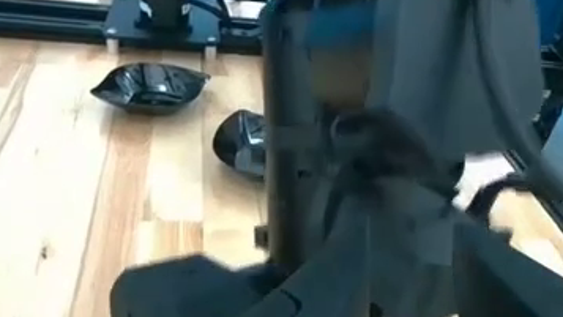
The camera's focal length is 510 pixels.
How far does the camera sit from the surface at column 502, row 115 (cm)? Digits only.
14.9

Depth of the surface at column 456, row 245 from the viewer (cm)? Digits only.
9.7

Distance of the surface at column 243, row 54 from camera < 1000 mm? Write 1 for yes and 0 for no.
1

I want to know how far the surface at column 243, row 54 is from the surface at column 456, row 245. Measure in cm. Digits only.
58.0

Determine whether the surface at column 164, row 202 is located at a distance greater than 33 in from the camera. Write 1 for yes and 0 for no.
0

